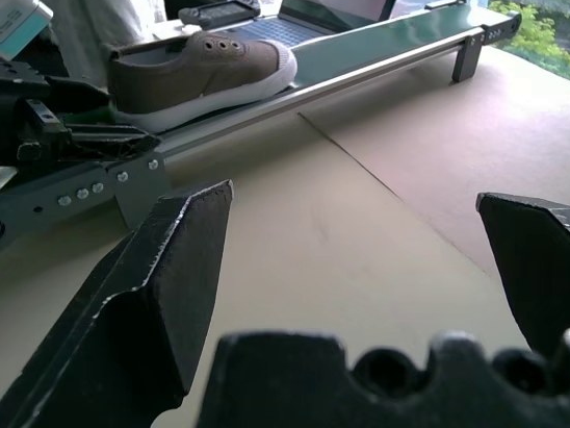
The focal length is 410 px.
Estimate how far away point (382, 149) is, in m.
0.45
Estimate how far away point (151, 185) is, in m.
0.32
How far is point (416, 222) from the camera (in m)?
0.36
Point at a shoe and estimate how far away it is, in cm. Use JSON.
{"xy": [159, 89], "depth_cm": 32.0}
